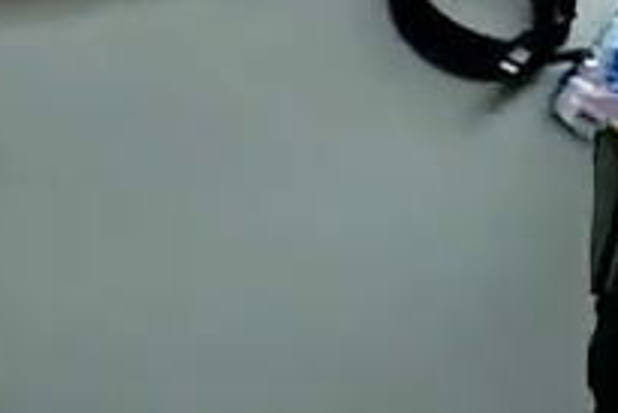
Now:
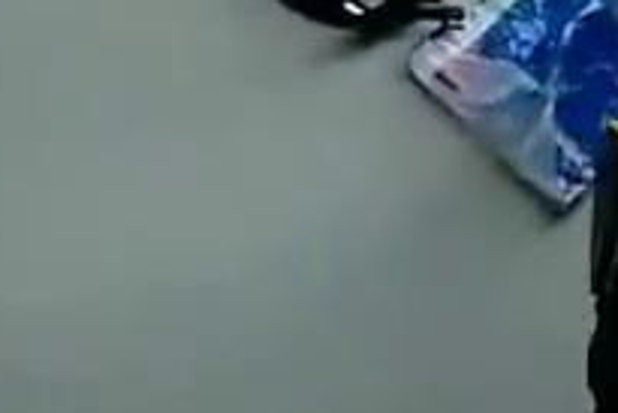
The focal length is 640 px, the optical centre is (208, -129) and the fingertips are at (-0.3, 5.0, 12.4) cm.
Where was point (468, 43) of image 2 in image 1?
[602, 80]
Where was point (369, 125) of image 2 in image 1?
[521, 174]
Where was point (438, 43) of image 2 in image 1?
[575, 84]
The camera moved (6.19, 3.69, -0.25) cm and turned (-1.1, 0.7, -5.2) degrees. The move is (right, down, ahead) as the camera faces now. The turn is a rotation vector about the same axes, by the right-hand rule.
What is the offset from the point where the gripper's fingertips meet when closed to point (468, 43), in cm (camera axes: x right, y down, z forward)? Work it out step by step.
Same point in image 1: (602, 80)
Lens distortion: too large to triangulate
Estimated depth ≈ 27.5 cm
Right of the camera ≈ 12.2 cm
Down from the camera ≈ 8.1 cm
Offset = (right, down, depth) - fingertips = (12.2, 8.1, 27.5) - (-0.3, 5.0, 12.4) = (12.5, 3.1, 15.1) cm
Would the fingertips close on that exact spot? no
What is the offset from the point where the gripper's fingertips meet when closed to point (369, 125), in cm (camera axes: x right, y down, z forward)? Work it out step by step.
Same point in image 1: (521, 174)
Lens distortion: too large to triangulate
Estimated depth ≈ 24.2 cm
Right of the camera ≈ 6.6 cm
Down from the camera ≈ 10.4 cm
Offset = (right, down, depth) - fingertips = (6.6, 10.4, 24.2) - (-0.3, 5.0, 12.4) = (6.9, 5.4, 11.8) cm
Would the fingertips close on that exact spot? no
